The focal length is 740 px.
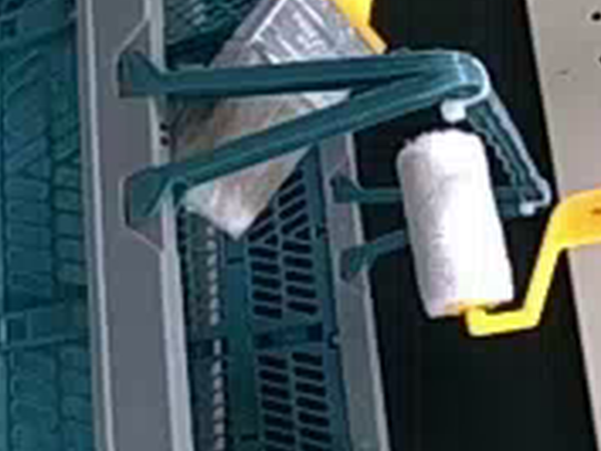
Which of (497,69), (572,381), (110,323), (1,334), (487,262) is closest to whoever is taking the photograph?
(110,323)

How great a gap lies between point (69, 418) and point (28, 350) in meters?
0.033

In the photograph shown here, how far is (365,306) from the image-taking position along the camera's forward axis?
41.6 cm

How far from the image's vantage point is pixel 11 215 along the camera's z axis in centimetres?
29.8

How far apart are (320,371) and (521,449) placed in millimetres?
129

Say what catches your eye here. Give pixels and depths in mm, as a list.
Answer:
- basket (130, 432): 238 mm

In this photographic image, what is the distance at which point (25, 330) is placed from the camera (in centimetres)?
27.7

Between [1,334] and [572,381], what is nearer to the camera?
[1,334]

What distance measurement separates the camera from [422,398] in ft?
1.507

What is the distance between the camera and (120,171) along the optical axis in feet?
0.869

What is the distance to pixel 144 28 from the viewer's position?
277mm

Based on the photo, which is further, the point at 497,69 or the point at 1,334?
the point at 497,69

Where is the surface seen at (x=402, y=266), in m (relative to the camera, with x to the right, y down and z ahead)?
(0.068, 0.027, 0.481)

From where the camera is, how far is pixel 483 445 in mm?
434

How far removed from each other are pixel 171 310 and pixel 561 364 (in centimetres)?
26.8

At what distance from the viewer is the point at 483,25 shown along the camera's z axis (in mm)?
501

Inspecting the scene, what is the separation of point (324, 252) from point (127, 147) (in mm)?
187

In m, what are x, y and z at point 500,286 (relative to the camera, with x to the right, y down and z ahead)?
(0.089, 0.027, 0.318)
